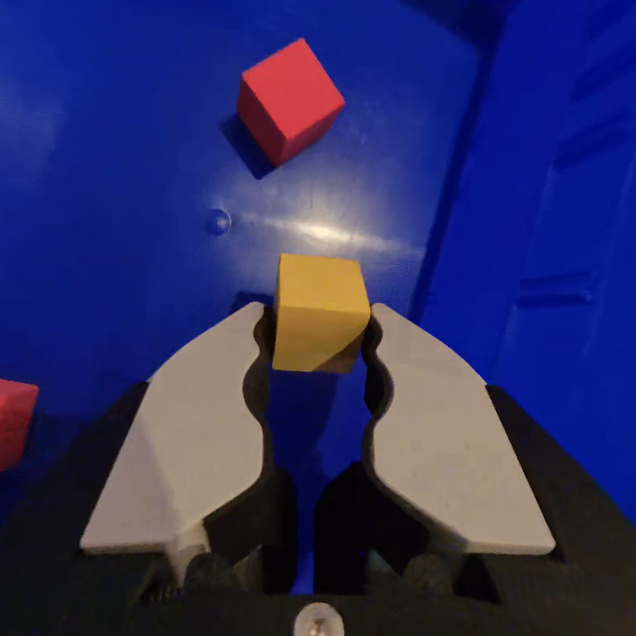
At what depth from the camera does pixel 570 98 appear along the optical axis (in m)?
0.143

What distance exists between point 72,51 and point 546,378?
0.188 meters

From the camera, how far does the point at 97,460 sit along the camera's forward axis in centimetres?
7.4

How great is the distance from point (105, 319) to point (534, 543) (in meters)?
0.145

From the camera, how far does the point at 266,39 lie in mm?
170

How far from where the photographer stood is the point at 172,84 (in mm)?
161

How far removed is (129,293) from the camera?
0.506 ft

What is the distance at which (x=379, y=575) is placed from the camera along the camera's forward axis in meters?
0.142

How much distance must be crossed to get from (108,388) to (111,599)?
0.110 metres

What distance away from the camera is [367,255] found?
177 millimetres

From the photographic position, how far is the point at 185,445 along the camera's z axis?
7.7 centimetres

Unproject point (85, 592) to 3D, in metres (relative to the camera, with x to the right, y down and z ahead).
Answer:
(-0.031, 0.037, 0.055)

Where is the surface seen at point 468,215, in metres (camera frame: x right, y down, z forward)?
(0.061, -0.041, 0.174)

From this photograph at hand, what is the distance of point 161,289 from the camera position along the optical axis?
157 mm

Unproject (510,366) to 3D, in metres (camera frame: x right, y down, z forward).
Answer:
(0.059, 0.015, 0.130)
